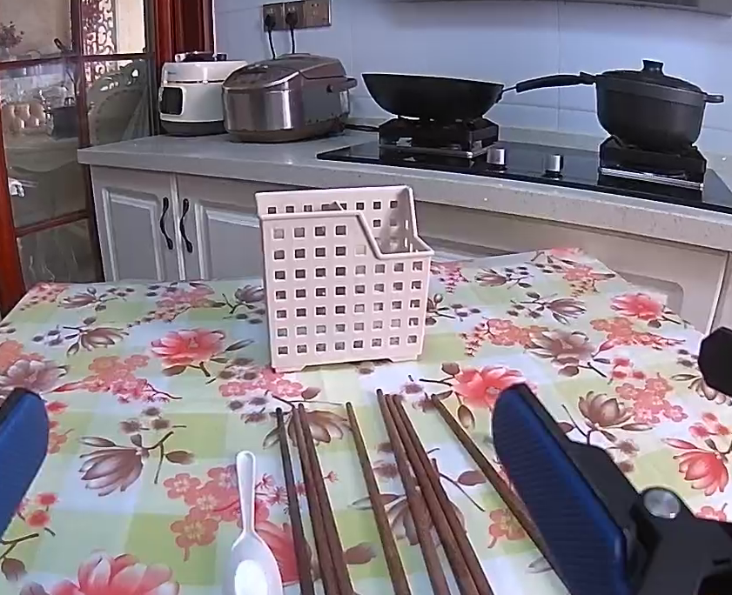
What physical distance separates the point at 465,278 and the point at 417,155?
0.426 metres

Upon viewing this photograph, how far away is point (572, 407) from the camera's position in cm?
43.4

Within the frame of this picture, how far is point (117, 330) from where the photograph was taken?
533mm

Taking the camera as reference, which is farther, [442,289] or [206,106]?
[206,106]

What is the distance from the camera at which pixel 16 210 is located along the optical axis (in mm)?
1310

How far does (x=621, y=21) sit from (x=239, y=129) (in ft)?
3.297

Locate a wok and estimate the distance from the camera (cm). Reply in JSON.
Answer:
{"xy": [431, 92], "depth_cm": 98.8}

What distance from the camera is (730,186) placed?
0.885 meters

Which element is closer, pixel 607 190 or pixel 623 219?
pixel 623 219

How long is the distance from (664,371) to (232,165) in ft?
2.867

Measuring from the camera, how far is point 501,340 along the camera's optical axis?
546 millimetres

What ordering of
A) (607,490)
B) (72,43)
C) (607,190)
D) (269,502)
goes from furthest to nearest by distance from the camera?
(72,43), (607,190), (269,502), (607,490)

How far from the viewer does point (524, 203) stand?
0.782 meters

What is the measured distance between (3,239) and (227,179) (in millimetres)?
745

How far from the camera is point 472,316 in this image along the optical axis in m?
0.596

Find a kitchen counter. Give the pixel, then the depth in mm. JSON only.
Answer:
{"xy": [257, 166], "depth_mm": 1012}

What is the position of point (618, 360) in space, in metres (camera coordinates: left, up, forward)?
(-0.257, -0.068, 0.501)

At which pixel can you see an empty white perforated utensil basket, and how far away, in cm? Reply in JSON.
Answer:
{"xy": [344, 279], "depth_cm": 45.5}

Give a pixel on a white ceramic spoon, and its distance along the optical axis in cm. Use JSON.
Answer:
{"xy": [252, 575], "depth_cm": 25.7}

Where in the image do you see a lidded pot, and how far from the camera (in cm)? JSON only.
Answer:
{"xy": [657, 101], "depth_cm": 80.3}

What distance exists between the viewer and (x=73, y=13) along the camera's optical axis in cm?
130.4

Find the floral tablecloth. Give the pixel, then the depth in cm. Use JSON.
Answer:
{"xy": [117, 384], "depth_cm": 44.2}

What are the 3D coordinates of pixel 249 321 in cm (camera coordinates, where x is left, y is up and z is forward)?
(12.6, -2.7, 57.5)
